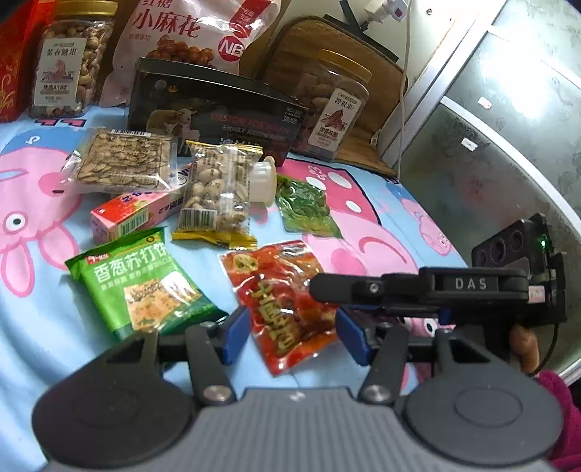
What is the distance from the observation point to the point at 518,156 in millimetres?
406

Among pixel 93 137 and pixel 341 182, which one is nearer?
pixel 93 137

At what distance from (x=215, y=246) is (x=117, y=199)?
0.078 m

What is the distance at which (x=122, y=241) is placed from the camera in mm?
134

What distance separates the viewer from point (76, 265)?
4.39 inches

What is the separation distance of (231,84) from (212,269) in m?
0.290

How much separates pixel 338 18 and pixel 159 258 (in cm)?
53.3

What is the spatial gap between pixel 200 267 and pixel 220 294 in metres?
0.024

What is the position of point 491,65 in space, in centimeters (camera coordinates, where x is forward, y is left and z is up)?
(40.0, -46.5, 43.9)

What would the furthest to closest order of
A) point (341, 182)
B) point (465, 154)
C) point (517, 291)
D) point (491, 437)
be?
point (465, 154), point (341, 182), point (517, 291), point (491, 437)

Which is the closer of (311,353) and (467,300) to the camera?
(467,300)

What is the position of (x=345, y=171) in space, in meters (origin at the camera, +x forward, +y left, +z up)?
(0.433, -0.081, 0.130)

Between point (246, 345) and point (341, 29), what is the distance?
1.787 ft

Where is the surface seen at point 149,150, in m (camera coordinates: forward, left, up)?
(0.181, 0.117, 0.078)

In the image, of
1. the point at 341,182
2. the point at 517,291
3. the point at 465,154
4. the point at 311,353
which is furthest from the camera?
the point at 465,154

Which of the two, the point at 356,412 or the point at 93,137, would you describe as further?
the point at 93,137

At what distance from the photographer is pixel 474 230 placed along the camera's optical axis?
20.34 inches

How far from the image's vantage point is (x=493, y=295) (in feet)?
0.385

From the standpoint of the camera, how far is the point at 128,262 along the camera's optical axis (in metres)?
0.127

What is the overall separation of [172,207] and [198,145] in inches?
2.08

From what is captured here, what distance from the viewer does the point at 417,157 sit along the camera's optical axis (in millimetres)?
612

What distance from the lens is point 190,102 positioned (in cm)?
21.5

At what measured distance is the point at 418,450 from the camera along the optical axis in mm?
40
